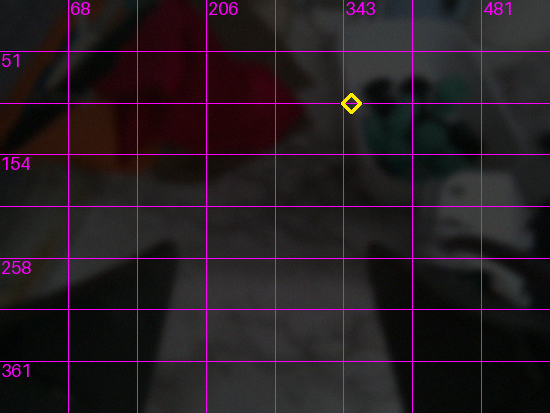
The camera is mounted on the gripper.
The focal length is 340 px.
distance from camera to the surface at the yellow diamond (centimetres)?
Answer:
35.0
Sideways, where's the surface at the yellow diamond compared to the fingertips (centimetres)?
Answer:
right 8.7
